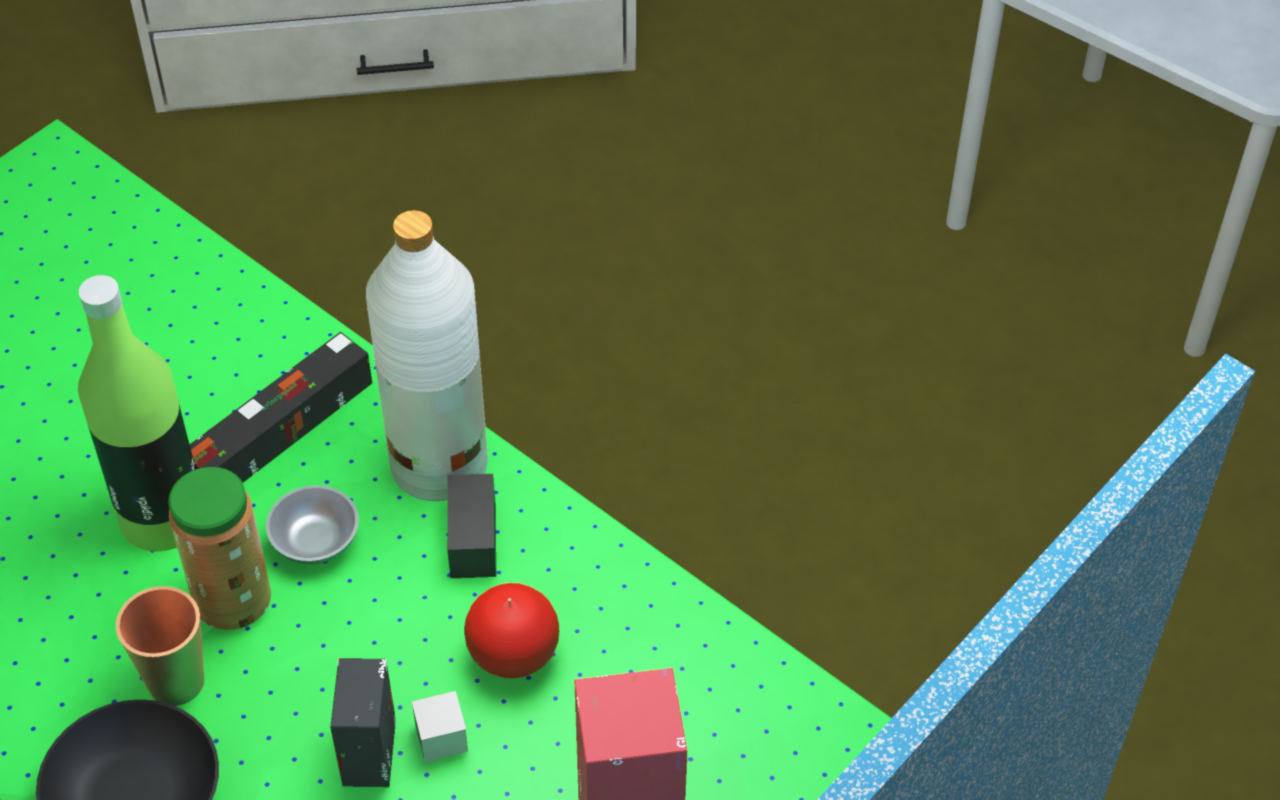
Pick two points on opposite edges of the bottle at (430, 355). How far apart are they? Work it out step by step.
Real size ≈ 8.5 cm
Edges: (375, 360), (478, 351)
Apparent size = √((478 - 375)² + (360 - 351)²) = 103 px
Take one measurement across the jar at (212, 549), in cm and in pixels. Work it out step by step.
Real size ≈ 6.4 cm
Edges: (180, 558), (259, 538)
Apparent size = √((259 - 180)² + (558 - 538)²) = 81 px
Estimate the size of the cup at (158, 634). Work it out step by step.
Real size ≈ 9.6 cm
Edges: (155, 587), (164, 702)
Apparent size = √((164 - 155)² + (702 - 587)²) = 115 px
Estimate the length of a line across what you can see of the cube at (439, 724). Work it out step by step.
Real size ≈ 5.0 cm
Edges: (433, 697), (447, 756)
Apparent size = √((447 - 433)² + (756 - 697)²) = 61 px
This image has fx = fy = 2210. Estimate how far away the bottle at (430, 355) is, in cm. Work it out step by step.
Depth = focal length · real size / apparent size = 2210 · 8.5 / 103 = 182.4 cm
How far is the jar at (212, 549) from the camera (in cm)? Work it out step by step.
Depth = focal length · real size / apparent size = 2210 · 6.4 / 81 = 174.6 cm
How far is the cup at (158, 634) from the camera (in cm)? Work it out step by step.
Depth = focal length · real size / apparent size = 2210 · 9.6 / 115 = 184.5 cm
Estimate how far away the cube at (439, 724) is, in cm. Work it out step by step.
Depth = focal length · real size / apparent size = 2210 · 5.0 / 61 = 181.1 cm
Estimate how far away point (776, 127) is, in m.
3.250
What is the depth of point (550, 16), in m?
3.203
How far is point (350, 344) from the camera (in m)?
2.006
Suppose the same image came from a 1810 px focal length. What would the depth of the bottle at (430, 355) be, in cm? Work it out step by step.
Depth = focal length · real size / apparent size = 1810 · 8.5 / 103 = 149.4 cm
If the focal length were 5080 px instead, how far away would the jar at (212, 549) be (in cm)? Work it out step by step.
Depth = focal length · real size / apparent size = 5080 · 6.4 / 81 = 401.4 cm
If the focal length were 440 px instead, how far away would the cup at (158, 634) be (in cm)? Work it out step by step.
Depth = focal length · real size / apparent size = 440 · 9.6 / 115 = 36.7 cm
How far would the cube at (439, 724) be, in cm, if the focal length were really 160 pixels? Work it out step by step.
Depth = focal length · real size / apparent size = 160 · 5.0 / 61 = 13.1 cm
